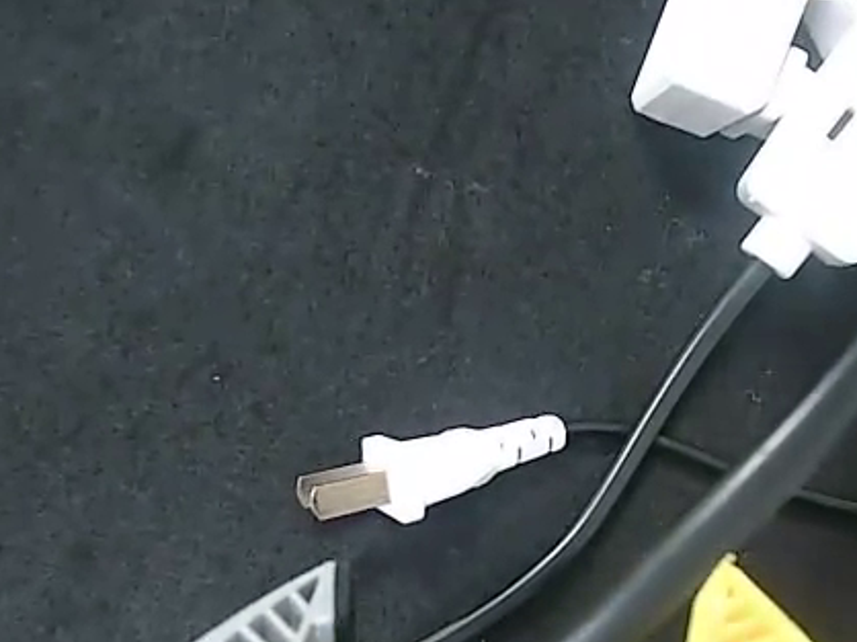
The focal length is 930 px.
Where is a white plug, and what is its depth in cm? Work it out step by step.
Pixel: (400, 478)
Edge pixels: (297, 490), (519, 464)
Size in the image = sqrt((519 - 297)^2 + (490 - 464)^2) = 224 px
Real size ≈ 4.4 cm
Depth = focal length * real size / size in the image = 930 * 4.4 / 224 = 18.3 cm
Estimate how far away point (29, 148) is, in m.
0.198
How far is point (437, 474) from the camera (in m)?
0.173
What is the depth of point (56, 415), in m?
0.187
